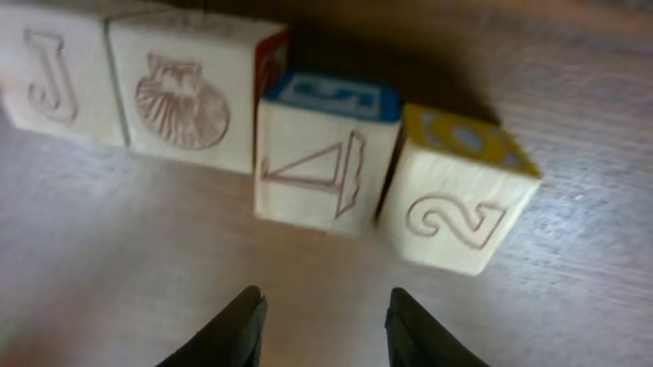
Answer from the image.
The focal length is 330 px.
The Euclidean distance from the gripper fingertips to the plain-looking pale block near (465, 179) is 53mm.
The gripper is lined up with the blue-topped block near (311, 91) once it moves 3mm to the left and 58mm up.
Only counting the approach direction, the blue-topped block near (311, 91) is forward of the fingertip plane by 8mm.
